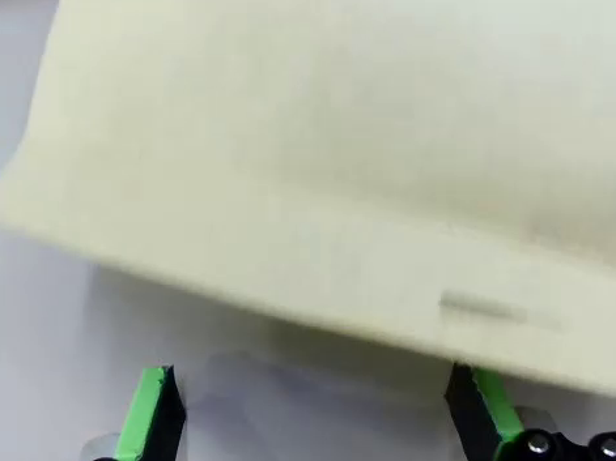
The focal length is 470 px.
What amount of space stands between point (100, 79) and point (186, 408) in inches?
4.07

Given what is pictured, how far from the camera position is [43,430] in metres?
0.140

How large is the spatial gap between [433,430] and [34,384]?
0.457 ft

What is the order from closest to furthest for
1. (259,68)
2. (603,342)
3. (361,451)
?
(603,342) < (259,68) < (361,451)

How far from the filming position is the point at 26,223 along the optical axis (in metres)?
0.098

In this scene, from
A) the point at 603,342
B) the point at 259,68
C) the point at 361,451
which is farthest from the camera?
the point at 361,451

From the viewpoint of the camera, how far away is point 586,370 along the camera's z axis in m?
0.076

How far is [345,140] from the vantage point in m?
0.097

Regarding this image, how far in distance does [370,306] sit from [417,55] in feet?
0.173

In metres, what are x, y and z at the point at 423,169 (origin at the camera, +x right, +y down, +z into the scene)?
(0.024, -0.013, 0.095)

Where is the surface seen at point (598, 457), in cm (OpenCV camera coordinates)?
(6.2, 4.7, 7.9)

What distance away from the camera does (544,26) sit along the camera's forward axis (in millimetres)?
89

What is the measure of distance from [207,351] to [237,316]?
1.5cm

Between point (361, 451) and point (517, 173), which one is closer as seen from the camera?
point (517, 173)

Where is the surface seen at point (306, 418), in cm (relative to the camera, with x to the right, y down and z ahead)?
(0.0, 5.9, 14.1)

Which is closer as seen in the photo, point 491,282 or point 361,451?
point 491,282

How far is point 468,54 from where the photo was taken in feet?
0.302

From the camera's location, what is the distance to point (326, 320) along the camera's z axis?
0.085 metres

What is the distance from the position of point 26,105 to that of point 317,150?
0.156 meters

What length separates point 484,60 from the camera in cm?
9.2

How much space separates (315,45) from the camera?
9.7 cm
